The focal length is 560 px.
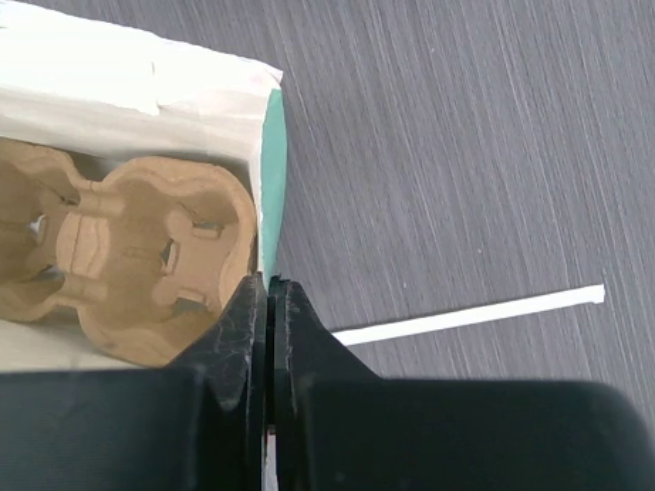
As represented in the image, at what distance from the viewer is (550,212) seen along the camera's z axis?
0.44 m

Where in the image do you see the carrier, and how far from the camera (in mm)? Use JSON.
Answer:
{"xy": [105, 249], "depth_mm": 292}

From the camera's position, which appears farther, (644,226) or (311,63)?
(644,226)

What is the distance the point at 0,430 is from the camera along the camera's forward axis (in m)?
0.03

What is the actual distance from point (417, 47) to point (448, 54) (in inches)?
0.96

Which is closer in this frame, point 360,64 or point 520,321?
point 360,64

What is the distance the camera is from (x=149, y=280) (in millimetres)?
313

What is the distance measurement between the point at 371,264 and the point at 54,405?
39.0 cm

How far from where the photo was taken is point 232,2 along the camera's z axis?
37.5 cm

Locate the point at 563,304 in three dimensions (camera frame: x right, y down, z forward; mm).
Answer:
(186, 46, 455)

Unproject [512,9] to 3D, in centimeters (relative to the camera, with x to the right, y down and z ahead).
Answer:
(13.6, -17.5, 41.5)

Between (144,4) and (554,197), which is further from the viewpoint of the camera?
(554,197)

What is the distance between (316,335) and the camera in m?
0.10

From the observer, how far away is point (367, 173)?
41.0 cm

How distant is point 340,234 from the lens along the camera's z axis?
41.2 cm

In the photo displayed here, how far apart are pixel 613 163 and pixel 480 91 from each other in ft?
0.41

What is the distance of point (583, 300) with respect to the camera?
459 mm

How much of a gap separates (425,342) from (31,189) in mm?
298
